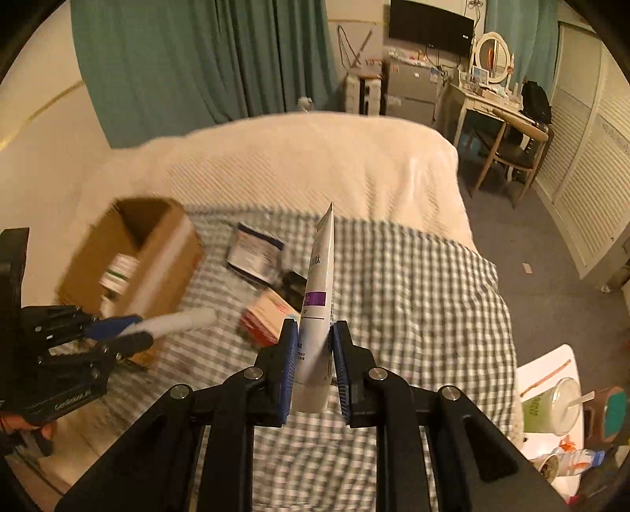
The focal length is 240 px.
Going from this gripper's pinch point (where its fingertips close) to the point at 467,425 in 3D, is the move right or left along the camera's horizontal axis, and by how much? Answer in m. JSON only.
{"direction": "right", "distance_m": 0.046}

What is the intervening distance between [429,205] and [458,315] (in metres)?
0.222

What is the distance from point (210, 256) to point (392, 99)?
1.614 meters

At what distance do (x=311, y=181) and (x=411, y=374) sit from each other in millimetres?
391

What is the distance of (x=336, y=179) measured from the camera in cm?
47.3

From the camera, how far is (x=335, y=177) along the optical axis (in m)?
0.474

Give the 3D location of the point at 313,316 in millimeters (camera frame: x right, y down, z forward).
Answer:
(1, 27, 120)

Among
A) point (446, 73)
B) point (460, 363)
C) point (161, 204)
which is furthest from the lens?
point (446, 73)

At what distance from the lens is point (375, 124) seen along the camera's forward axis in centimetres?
51.9

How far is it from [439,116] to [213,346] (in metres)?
1.835

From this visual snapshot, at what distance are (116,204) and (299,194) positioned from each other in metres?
0.397

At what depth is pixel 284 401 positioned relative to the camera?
0.068 m

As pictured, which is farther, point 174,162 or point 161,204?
point 174,162

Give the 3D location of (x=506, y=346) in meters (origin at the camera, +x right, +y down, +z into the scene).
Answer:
(0.290, 0.126, 0.259)

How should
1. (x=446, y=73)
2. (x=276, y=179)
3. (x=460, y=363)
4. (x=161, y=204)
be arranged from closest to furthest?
1. (x=460, y=363)
2. (x=161, y=204)
3. (x=276, y=179)
4. (x=446, y=73)

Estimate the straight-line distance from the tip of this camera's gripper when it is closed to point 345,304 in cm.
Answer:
23.3

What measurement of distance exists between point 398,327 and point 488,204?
140.8cm

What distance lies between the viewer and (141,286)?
0.278 m

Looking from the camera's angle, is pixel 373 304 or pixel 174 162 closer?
pixel 373 304

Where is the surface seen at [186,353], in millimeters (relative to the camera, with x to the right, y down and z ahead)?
(-193, 140, 321)

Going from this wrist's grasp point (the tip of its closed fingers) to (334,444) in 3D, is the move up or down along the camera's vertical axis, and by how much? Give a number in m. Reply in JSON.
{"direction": "down", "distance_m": 0.183}

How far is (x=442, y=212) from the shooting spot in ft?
1.334

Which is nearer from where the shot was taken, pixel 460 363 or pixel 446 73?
pixel 460 363

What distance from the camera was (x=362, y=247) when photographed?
1.279 ft

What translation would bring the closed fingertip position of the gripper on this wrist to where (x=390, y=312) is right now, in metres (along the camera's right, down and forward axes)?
(0.108, 0.033, 0.193)

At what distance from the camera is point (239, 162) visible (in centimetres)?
51.0

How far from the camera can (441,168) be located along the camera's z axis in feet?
1.468
